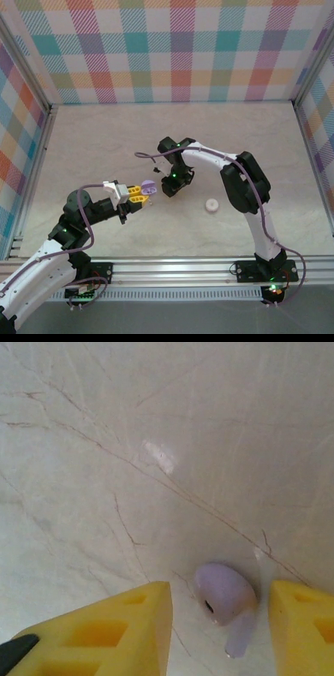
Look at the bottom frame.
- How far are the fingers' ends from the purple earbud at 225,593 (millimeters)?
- 6 mm
